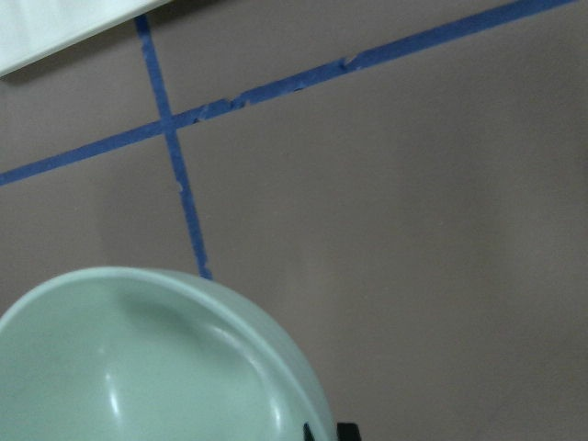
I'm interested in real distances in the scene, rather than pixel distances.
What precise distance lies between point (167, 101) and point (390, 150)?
158 mm

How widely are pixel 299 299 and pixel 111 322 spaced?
129 mm

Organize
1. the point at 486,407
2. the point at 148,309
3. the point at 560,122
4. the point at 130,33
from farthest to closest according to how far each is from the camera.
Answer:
the point at 130,33 → the point at 486,407 → the point at 560,122 → the point at 148,309

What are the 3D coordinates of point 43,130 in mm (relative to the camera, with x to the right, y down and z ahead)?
(-198, -70, 334)

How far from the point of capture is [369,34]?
253 mm

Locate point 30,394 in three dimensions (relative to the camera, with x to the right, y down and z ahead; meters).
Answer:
(-0.110, 0.073, 0.176)

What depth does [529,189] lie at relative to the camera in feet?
0.78

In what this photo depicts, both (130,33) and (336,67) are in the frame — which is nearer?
(336,67)

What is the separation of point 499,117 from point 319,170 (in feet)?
0.35

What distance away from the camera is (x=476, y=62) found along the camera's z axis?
23.7 cm

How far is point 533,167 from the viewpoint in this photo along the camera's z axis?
235 mm

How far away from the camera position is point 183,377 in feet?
0.62

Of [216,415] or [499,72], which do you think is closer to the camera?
[216,415]

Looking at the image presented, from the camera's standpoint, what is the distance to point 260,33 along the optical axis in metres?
0.27

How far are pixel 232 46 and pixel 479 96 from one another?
15.6 cm

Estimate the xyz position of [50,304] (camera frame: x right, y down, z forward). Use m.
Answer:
(-0.103, 0.036, 0.178)

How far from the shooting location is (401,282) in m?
0.26

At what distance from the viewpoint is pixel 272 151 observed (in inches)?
10.98

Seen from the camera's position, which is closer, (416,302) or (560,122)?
(560,122)

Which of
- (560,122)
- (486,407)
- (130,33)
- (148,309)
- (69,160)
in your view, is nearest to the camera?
(148,309)

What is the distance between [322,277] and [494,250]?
0.345 feet

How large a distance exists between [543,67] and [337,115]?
114 millimetres

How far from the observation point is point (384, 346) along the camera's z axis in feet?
0.89
